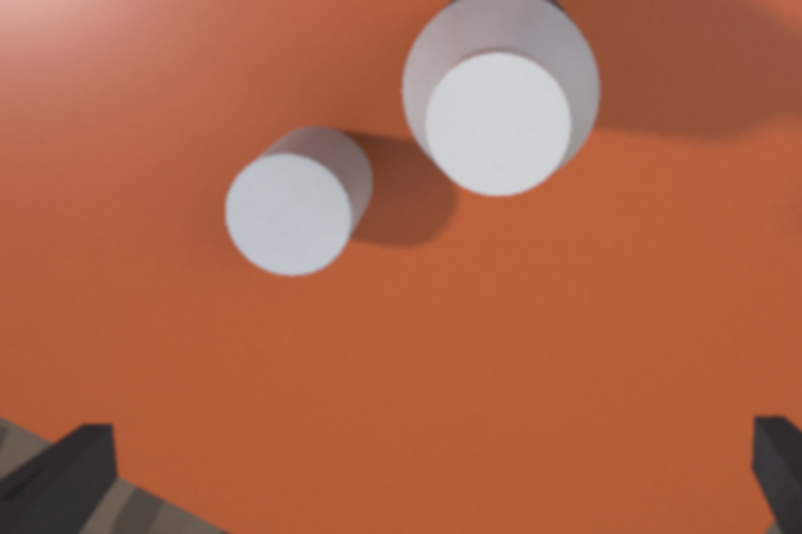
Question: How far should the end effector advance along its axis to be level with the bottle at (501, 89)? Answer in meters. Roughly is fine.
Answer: 0.06 m

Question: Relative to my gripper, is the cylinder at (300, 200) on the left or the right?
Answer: Left

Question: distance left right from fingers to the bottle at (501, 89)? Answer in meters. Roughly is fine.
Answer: 0.01 m to the right

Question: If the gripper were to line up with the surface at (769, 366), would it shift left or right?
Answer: Right

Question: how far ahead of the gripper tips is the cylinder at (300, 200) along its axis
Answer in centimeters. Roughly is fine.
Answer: 16 cm

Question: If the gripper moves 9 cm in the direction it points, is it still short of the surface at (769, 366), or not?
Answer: Yes

